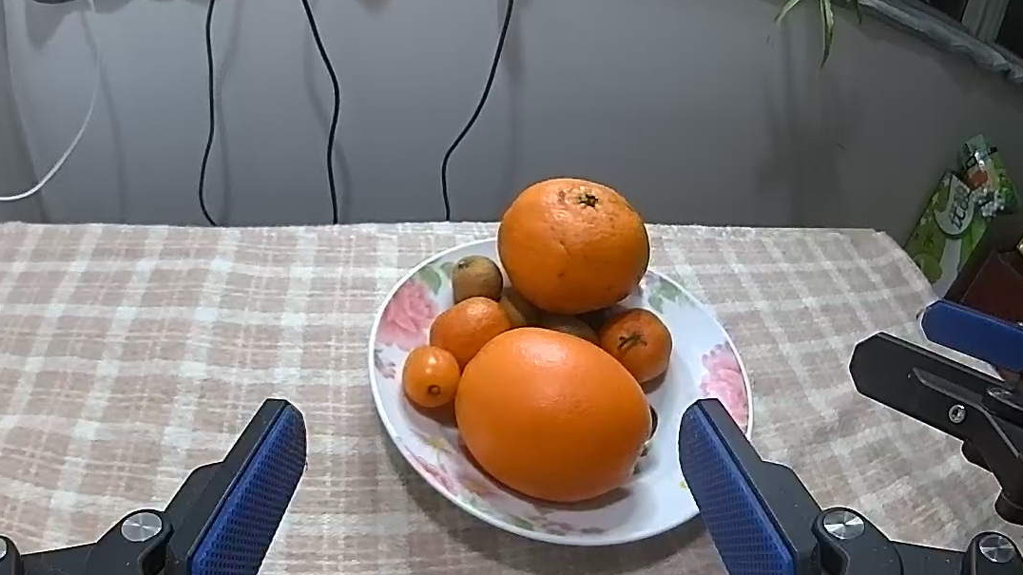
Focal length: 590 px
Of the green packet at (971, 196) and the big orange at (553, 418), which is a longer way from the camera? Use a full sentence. Of the green packet at (971, 196) and the big orange at (553, 418), the more remote from the camera is the green packet.
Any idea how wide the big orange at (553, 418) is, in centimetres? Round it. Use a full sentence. From the image, the width of the big orange at (553, 418) is estimated at 7 cm.
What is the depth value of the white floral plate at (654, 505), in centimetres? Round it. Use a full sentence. The distance from the camera to the white floral plate at (654, 505) is 21 cm.
